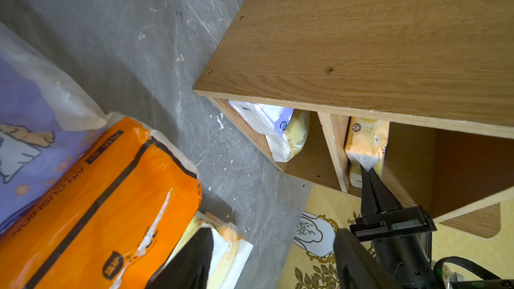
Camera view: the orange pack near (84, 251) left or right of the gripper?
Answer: left
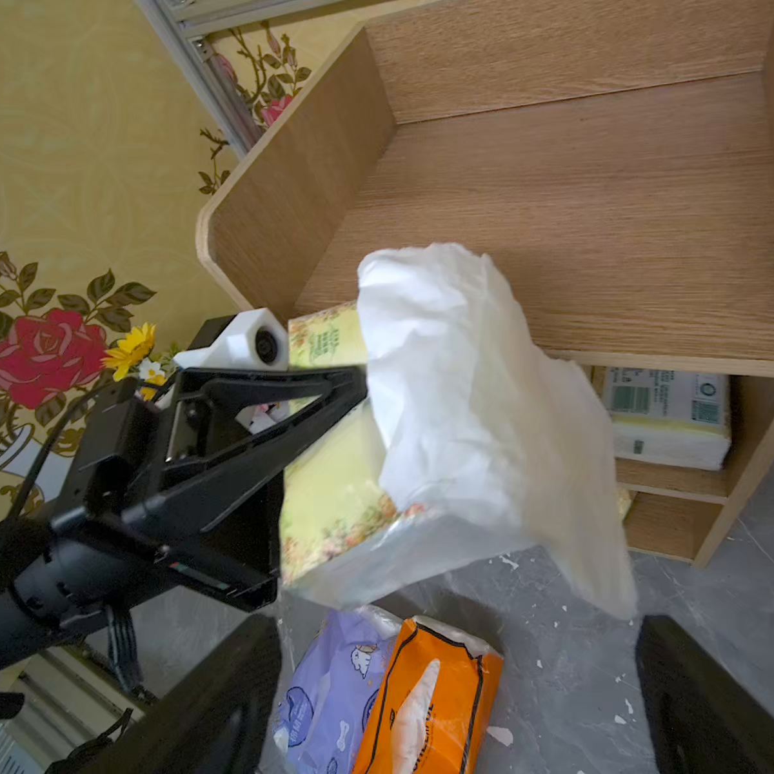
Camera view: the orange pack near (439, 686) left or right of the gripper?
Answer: left
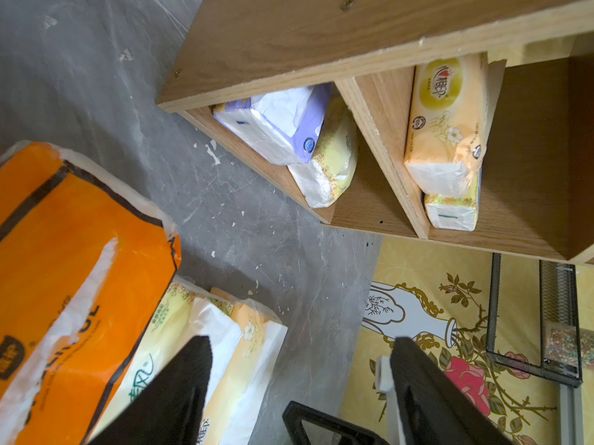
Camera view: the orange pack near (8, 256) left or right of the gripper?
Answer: left
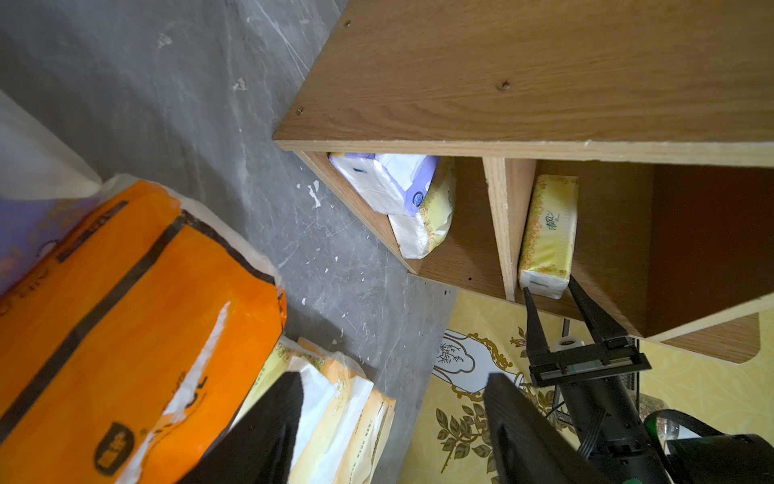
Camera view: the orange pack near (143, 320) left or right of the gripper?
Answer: left
